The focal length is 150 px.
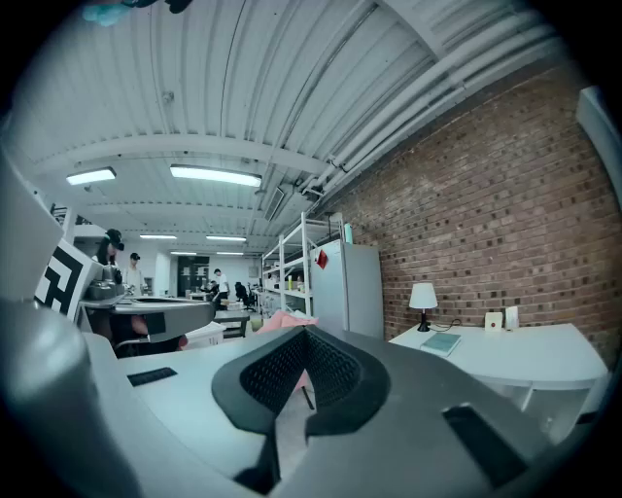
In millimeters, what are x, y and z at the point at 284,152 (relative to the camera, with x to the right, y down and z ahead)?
(-335, -1280, 1652)

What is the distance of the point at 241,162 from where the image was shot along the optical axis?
5.777 feet

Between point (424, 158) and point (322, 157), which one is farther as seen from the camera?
point (322, 157)

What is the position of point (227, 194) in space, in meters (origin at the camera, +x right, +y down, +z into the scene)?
(-1.555, -1.098, 2.450)

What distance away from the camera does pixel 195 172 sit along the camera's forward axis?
4.440ft

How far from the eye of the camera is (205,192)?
7.494 ft

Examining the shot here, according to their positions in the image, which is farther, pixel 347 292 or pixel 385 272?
pixel 385 272

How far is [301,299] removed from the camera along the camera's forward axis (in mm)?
2208

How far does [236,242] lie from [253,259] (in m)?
0.749

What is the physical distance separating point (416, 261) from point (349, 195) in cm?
123.1

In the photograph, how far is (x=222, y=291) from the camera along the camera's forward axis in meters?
3.684

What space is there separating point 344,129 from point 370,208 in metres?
0.992

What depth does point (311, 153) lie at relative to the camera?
177.2 cm

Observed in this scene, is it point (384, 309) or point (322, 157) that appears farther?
point (322, 157)

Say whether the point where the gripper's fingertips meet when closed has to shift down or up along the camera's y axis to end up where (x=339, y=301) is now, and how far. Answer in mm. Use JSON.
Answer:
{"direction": "down", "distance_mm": 336}

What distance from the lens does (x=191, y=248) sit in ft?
12.925

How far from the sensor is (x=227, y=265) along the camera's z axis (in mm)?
4227

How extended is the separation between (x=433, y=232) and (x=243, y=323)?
2441 mm

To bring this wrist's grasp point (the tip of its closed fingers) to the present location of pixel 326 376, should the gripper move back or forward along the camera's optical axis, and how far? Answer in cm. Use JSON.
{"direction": "back", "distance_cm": 2.9}

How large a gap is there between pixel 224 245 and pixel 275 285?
2.577 metres

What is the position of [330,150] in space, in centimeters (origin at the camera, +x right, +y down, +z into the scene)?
(27.2, -136.3, 172.3)

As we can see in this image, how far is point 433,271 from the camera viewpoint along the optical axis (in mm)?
968

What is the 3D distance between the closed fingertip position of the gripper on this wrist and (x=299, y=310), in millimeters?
2280

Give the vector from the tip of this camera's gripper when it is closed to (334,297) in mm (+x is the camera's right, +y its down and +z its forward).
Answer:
(208, 319, 1074)

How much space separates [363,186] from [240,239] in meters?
3.376

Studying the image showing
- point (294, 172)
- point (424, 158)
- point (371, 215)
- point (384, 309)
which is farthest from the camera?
point (294, 172)

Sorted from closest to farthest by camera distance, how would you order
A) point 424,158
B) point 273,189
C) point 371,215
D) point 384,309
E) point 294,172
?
point 424,158 → point 384,309 → point 371,215 → point 294,172 → point 273,189
